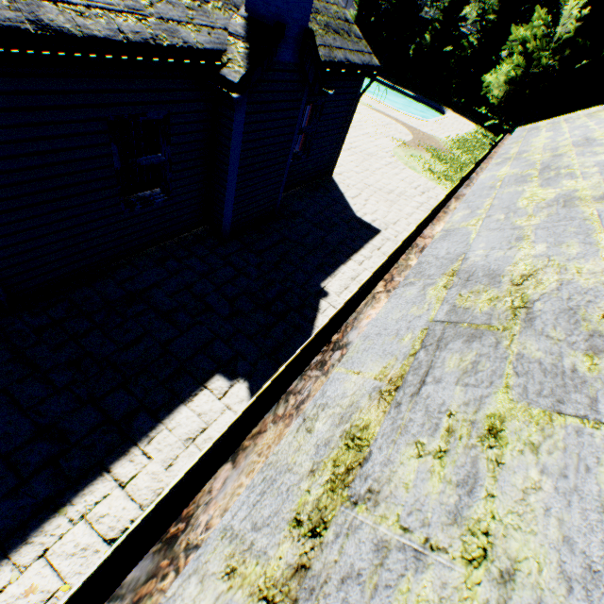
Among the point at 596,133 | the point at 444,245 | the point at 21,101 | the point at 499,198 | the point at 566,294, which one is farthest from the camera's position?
the point at 596,133

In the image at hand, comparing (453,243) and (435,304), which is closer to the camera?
(435,304)

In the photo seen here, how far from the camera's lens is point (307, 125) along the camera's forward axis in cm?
894

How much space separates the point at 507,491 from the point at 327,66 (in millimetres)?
8871

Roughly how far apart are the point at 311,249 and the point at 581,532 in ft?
24.5

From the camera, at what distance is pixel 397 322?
1493mm

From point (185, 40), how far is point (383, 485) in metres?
5.74

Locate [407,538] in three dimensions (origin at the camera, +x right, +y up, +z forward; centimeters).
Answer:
(24, -54, 69)

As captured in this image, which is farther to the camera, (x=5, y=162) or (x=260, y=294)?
(x=260, y=294)

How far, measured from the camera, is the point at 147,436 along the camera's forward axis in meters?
4.00

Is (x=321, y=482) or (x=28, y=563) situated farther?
(x=28, y=563)

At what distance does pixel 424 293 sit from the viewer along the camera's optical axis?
1.68m

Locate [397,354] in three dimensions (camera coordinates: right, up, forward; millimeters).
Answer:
(405, -222, 1277)

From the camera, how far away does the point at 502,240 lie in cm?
201

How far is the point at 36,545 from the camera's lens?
3.08m

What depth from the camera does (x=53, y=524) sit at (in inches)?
127

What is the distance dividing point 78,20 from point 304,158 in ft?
21.3

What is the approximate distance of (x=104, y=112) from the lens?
4.14m

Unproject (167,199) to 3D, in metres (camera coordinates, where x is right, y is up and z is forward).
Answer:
(-2.62, 1.99, 5.88)

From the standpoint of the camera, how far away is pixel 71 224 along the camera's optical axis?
15.3ft

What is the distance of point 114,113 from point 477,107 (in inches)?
1752

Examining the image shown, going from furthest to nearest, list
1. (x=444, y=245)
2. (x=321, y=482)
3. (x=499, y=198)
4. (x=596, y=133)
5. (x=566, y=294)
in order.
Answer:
1. (x=596, y=133)
2. (x=499, y=198)
3. (x=444, y=245)
4. (x=566, y=294)
5. (x=321, y=482)

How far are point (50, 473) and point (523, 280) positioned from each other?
493 cm
